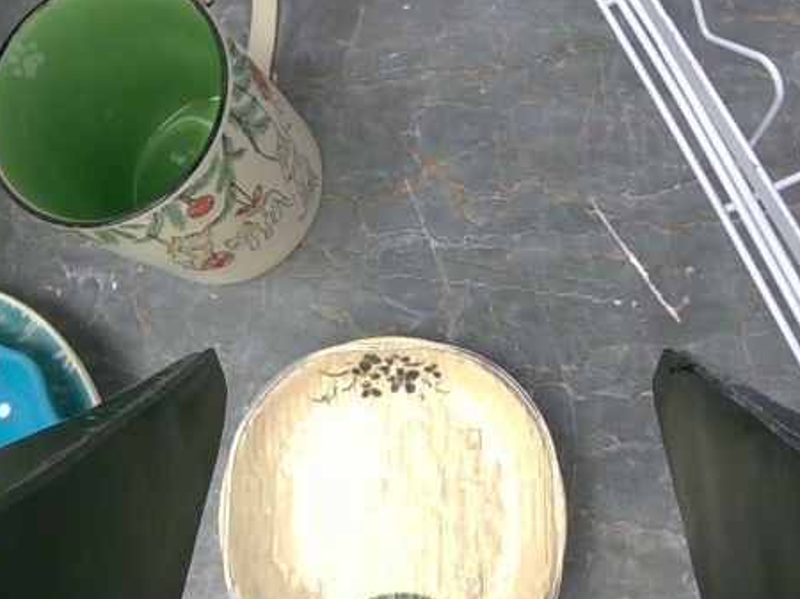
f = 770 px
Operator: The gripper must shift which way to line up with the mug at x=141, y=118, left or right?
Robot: Should be left.
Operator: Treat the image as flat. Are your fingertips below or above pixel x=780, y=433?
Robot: The fingertips appear above pixel x=780, y=433 in the image.
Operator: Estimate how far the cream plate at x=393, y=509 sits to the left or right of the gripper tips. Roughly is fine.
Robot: For the cream plate at x=393, y=509: 2 cm to the left.
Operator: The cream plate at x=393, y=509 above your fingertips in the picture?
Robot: No.
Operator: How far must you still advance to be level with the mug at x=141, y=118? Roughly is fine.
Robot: Looks like 21 cm.
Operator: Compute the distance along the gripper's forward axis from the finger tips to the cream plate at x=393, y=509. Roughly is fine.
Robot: Estimated 5 cm.
